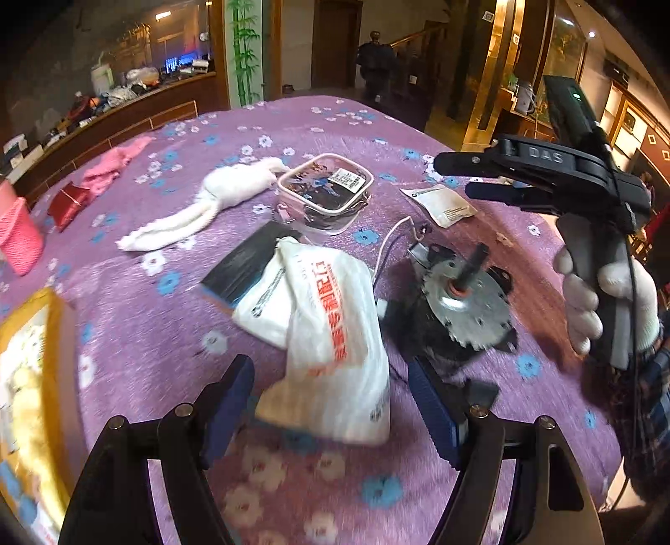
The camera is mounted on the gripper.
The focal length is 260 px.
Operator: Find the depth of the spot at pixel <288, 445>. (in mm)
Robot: 124 mm
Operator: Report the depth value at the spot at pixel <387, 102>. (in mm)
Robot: 2412 mm
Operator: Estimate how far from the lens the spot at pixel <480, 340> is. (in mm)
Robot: 111 mm
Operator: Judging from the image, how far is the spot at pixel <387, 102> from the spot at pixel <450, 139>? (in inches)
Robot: 50.9 in
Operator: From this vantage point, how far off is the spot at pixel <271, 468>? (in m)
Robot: 0.115 m
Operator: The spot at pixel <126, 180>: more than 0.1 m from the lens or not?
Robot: yes
